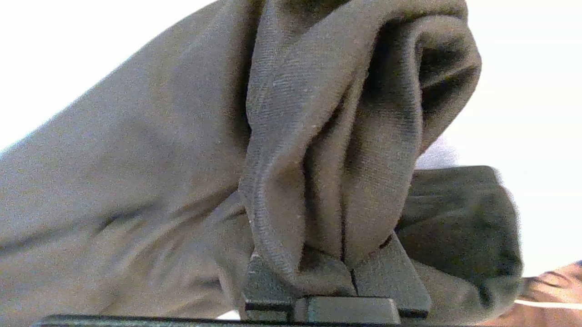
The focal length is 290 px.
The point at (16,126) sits 0.17 metres from the camera.
